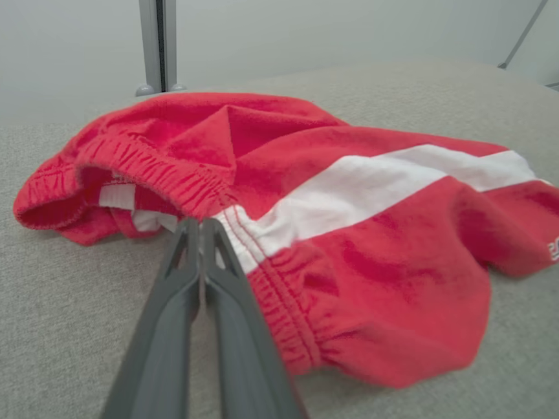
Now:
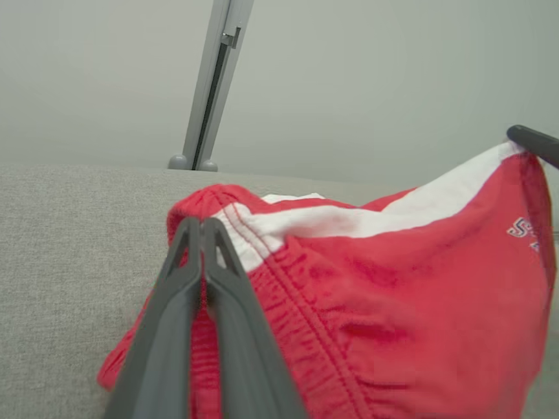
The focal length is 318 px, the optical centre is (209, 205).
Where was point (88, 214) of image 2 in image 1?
[30, 161]
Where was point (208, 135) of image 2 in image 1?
[168, 57]
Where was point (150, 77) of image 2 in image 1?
[86, 6]
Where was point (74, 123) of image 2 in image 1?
[23, 78]
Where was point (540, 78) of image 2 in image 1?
out of view
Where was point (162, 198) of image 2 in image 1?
hidden
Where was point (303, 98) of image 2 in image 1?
out of view
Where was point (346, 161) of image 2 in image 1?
[323, 53]
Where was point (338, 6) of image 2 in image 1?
out of view
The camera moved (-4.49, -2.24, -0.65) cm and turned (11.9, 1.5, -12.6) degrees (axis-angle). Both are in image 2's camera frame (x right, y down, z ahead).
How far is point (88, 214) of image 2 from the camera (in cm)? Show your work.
Same point in image 1: (30, 161)
Lens distortion: small
With the camera's turn undone = (30, 161) rotated by (-11.9, -1.5, 12.6) degrees = (29, 188)
Parallax in x = 29 - 88 = -59 px
Pixels from centre = 29 - 209 = -180 px
Depth = (focal length · move right - pixels from centre · move ahead) / parallax = (318 · (-4.49) - (-180) · (-0.65)) / (-59) = (-1427.82 - 117) / (-59) = -1544.82 / (-59) = 26.2 cm
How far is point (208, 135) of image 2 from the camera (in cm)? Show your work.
Same point in image 1: (168, 57)
Lens distortion: small
With the camera's turn undone = (168, 57) rotated by (-11.9, -1.5, 12.6) degrees = (187, 125)
Parallax in x = 187 - 208 = -21 px
Pixels from centre = 187 - 209 = -22 px
Depth = (focal length · move right - pixels from centre · move ahead) / parallax = (318 · (-4.49) - (-22) · (-0.65)) / (-21) = (-1427.82 - 14.3) / (-21) = -1442.12 / (-21) = 68.7 cm
